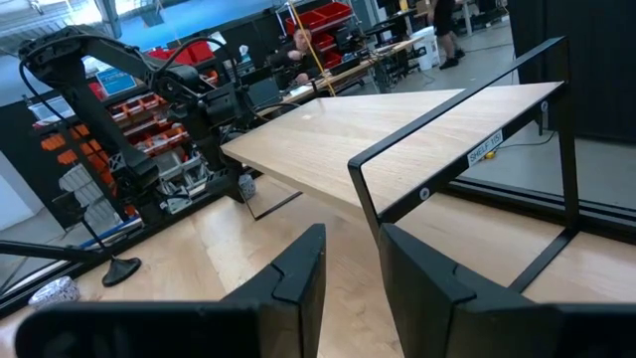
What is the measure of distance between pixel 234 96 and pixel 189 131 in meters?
0.11

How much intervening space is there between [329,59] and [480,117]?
3459 mm

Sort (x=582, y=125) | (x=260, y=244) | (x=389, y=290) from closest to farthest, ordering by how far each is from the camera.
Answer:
(x=389, y=290) < (x=260, y=244) < (x=582, y=125)

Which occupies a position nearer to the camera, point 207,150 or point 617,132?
point 207,150

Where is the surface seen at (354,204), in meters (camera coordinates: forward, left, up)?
(0.192, -0.021, -0.014)

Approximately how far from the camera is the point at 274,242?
481 mm

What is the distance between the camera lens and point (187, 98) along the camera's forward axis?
21.77 inches

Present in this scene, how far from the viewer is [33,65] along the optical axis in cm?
54.9

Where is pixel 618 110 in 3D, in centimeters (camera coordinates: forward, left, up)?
(166.4, -156.4, 36.8)

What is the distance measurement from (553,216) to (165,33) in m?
4.45

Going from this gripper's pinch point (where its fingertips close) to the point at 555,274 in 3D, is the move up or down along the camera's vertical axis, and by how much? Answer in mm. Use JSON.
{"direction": "down", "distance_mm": 60}

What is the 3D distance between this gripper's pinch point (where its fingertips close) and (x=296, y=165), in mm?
186

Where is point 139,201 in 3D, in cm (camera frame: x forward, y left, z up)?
(67.7, 38.0, -4.2)

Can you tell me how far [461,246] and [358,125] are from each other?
166 millimetres

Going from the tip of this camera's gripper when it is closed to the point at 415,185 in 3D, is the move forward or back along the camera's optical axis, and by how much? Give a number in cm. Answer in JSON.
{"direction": "forward", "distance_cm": 7.3}

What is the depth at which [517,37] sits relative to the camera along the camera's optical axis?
2101 mm

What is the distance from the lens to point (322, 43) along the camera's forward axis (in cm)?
345.4

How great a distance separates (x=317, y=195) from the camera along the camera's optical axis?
0.23m

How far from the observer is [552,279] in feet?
0.86

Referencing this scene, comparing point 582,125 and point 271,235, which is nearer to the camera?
point 271,235

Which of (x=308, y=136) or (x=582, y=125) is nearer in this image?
(x=308, y=136)

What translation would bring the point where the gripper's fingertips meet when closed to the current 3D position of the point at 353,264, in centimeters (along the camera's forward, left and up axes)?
(26.4, -2.9, -7.7)

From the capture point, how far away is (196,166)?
2268 mm

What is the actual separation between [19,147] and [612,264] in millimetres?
4472

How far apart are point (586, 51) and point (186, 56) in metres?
2.35

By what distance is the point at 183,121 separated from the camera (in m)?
0.57

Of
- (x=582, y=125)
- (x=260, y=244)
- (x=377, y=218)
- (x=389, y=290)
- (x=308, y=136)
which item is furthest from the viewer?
(x=582, y=125)
